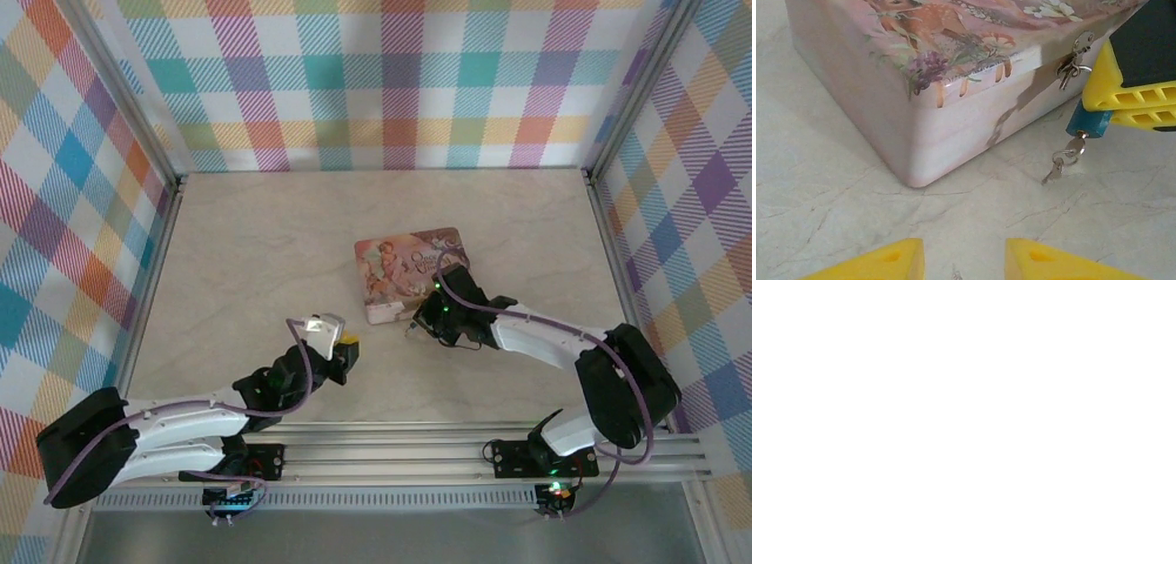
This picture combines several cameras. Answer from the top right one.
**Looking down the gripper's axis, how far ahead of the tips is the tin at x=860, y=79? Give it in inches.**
5 inches

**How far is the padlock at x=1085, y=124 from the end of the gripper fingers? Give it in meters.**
0.14 meters

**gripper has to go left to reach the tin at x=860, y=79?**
yes

